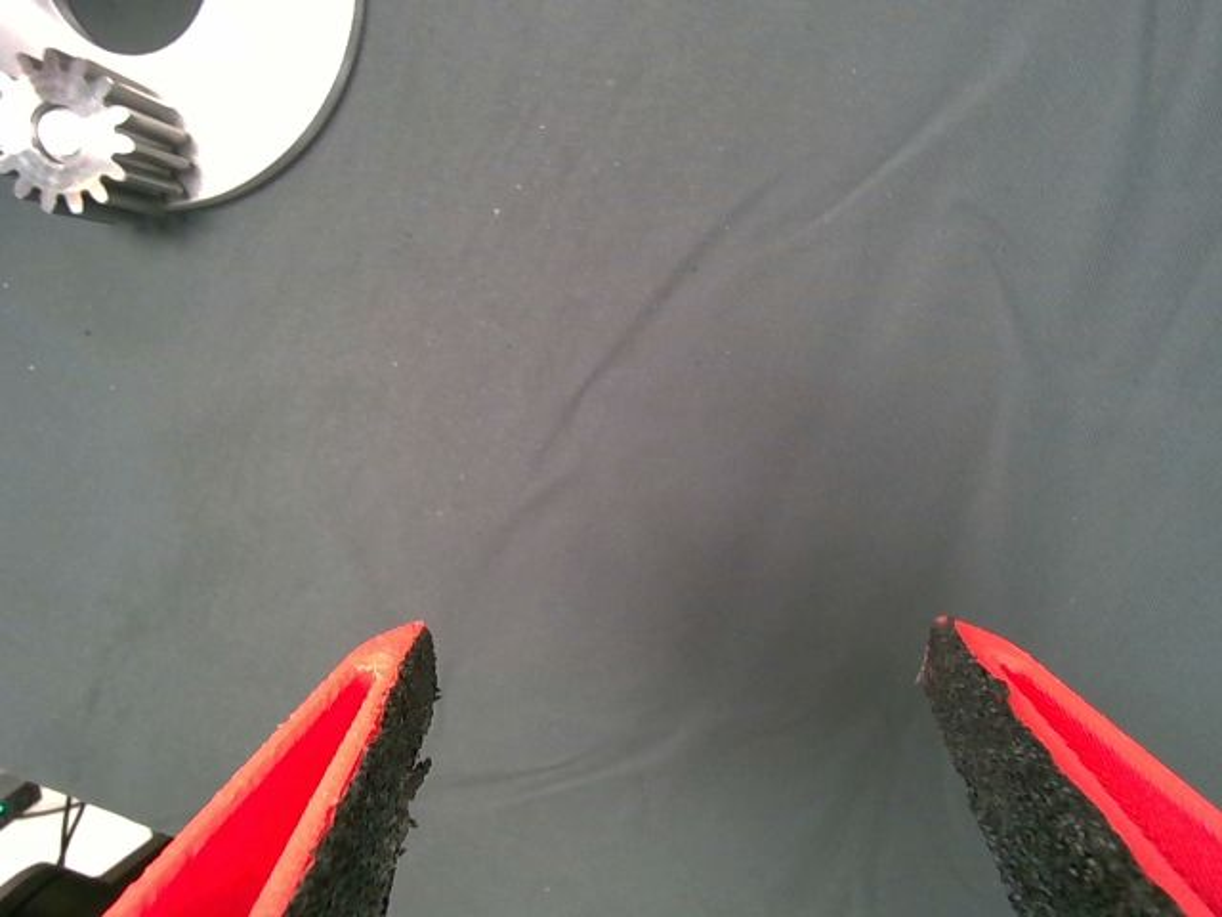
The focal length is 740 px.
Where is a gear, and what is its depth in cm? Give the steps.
Location: (83, 132)
Edges: (95, 65), (95, 201)
Apparent size = 201 − 65 = 136 px
Physical size ≈ 3.6 cm
Distance = focal length × physical size ÷ apparent size = 740 × 3.6 ÷ 136 = 19.6 cm
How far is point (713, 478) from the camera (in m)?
0.24
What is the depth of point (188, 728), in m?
0.26
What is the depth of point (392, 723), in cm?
8.0
